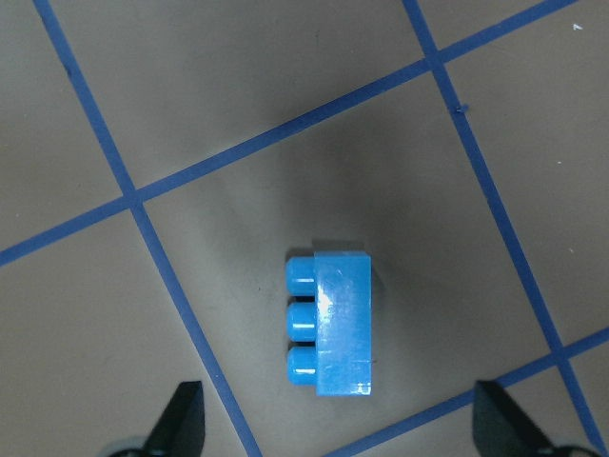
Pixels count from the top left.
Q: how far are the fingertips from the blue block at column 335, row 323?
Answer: 0.135 m.
